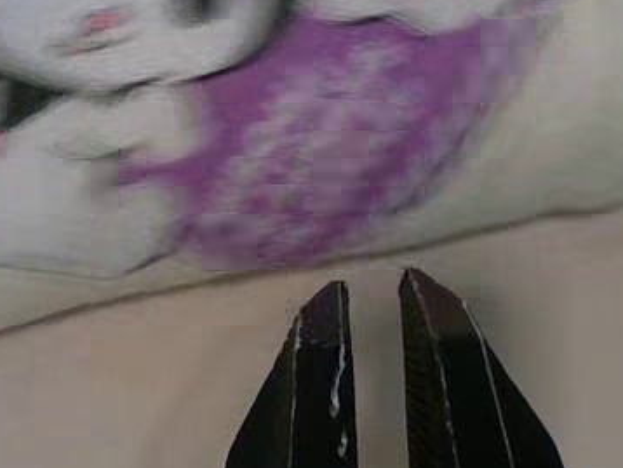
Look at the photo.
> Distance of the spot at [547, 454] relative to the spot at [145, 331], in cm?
21.3
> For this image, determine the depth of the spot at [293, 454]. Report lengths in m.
0.077
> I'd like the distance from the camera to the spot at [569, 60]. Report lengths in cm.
21.4
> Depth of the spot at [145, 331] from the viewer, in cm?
27.0
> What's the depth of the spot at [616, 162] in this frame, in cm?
24.1
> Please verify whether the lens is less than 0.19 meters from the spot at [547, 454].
yep
